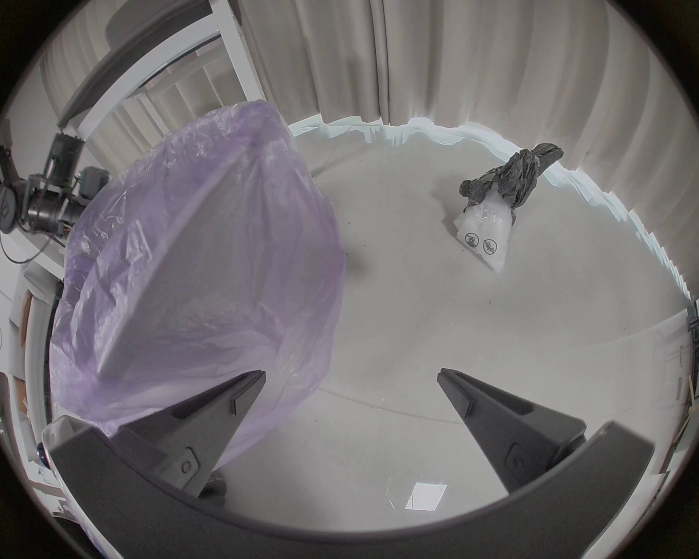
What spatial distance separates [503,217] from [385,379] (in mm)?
289

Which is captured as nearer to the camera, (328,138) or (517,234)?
(517,234)

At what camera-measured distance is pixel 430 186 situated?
0.363 metres

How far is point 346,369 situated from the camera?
0.247 m

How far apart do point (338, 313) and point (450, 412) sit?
0.212 metres

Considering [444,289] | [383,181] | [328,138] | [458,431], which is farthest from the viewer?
[328,138]

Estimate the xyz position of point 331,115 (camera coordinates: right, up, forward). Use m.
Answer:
(-0.057, 0.552, 0.501)

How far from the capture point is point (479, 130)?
1.419 feet

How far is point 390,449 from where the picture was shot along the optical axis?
19.1 centimetres

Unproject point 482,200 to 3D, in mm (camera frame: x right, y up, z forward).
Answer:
(202, 122, 234)

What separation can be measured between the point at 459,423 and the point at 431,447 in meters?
0.049

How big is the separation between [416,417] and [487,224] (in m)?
0.294

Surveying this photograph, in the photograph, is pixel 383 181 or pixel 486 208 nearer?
pixel 486 208

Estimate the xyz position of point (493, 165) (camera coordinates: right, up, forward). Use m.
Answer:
(0.383, 0.308, 0.371)

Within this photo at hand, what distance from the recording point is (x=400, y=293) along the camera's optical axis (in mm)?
281

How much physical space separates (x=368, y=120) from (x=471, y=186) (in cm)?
42.7

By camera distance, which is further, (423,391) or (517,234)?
(517,234)

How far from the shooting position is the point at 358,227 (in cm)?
34.4

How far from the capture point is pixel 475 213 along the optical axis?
24.9 cm

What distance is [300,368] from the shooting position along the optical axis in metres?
0.250

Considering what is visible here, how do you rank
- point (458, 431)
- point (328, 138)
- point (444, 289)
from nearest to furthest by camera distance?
point (458, 431) < point (444, 289) < point (328, 138)

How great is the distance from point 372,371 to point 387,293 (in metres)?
0.115

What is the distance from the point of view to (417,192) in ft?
1.183
